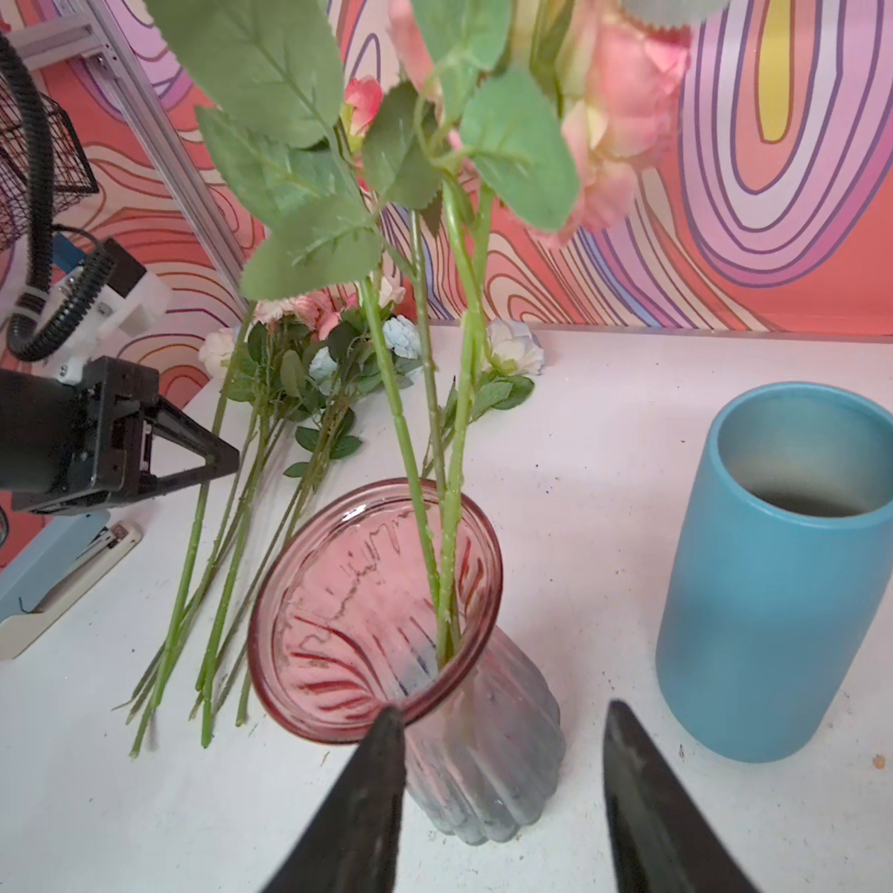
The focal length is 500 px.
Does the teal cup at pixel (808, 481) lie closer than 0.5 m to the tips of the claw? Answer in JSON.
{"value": true}

